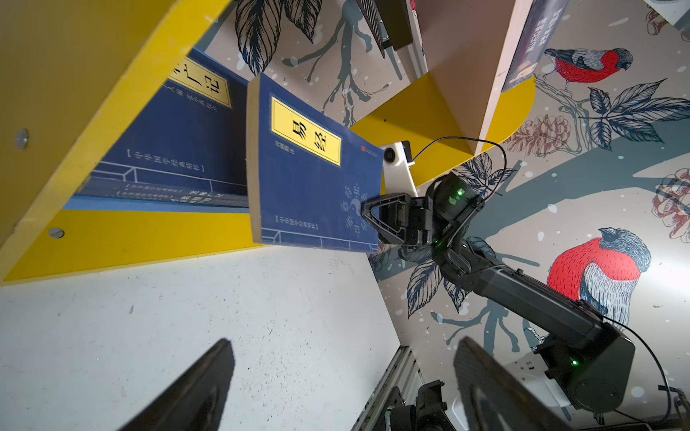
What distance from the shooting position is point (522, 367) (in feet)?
1.40

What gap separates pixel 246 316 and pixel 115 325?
0.15 metres

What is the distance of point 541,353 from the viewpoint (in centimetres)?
42.1

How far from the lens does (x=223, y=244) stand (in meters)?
0.37

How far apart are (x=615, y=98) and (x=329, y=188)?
83.5cm

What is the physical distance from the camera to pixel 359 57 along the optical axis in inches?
25.87

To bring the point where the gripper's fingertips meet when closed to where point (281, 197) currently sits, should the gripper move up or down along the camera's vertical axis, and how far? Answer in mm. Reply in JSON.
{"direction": "up", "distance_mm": 60}

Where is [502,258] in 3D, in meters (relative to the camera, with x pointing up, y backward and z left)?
(-0.133, -0.709, -0.466)

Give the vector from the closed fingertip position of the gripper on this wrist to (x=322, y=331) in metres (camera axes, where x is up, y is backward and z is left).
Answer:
(-0.176, -0.392, 0.043)

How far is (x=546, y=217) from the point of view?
0.67 meters

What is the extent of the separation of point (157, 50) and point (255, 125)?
9.5 cm

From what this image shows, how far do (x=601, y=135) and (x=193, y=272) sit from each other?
0.95 meters

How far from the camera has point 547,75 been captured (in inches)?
27.10

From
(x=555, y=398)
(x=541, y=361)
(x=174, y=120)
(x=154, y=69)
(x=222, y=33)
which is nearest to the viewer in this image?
(x=154, y=69)

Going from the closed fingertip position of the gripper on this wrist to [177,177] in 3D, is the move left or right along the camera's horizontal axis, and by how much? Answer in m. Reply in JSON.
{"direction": "left", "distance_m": 0.115}

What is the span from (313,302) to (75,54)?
463 mm

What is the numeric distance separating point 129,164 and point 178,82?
7.9cm

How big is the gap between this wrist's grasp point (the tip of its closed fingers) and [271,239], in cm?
10.3

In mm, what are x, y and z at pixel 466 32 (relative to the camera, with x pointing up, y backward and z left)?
(158, -230, -116)

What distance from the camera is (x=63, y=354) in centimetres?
20.3

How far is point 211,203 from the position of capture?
20.9 cm

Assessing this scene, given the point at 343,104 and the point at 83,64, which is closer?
the point at 83,64

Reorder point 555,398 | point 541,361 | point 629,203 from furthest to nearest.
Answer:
point 629,203 → point 541,361 → point 555,398

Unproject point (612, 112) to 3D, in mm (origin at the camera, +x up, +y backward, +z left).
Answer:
(231, -615, -685)

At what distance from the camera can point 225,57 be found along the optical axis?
1.703ft

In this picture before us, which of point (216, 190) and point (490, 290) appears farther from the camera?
point (490, 290)

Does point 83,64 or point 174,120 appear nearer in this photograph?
point 83,64
